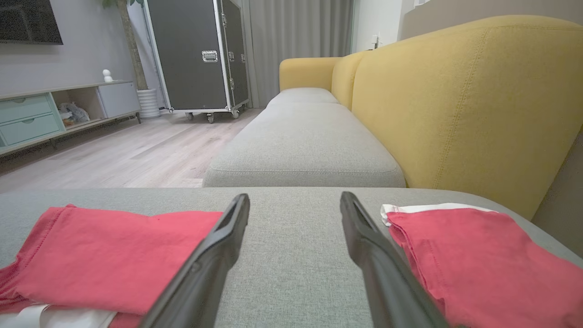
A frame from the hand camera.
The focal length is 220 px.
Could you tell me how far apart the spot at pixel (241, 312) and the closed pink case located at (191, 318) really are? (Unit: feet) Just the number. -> Not visible
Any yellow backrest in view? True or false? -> True
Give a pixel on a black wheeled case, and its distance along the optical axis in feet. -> (200, 55), 7.5 feet
